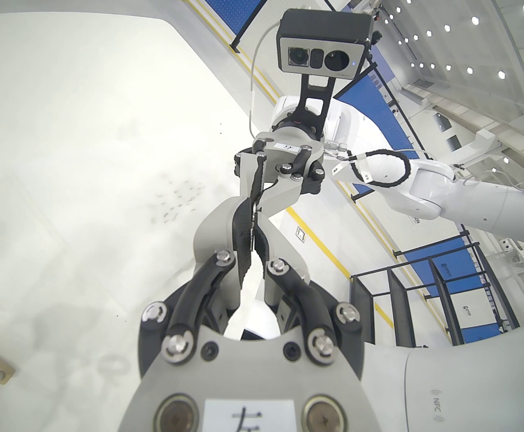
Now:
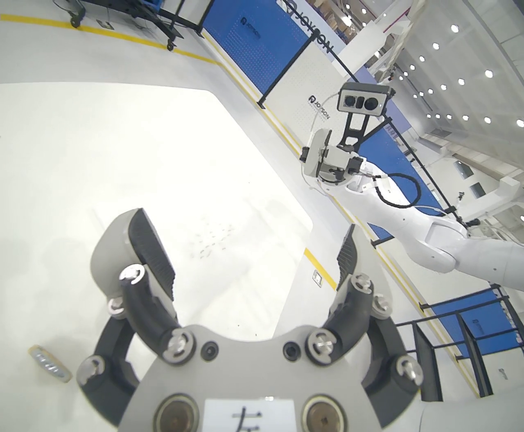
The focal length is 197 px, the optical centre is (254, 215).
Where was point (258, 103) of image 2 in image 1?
[231, 45]
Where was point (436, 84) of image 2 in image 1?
[421, 29]
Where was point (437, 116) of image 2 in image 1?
[421, 65]
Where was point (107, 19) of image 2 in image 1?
out of view
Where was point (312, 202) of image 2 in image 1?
hidden
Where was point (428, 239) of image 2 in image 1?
[412, 190]
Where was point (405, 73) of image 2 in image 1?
[391, 16]
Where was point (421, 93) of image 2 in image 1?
[406, 39]
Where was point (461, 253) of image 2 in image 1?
[449, 201]
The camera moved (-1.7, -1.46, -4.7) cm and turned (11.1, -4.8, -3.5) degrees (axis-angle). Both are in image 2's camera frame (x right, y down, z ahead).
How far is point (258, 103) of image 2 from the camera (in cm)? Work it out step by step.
Same point in image 1: (231, 45)
Lens distortion: too large to triangulate
Depth ≈ 293.9 cm
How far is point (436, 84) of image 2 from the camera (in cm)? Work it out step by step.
Same point in image 1: (421, 29)
Lens distortion: too large to triangulate
Depth ≈ 468.0 cm
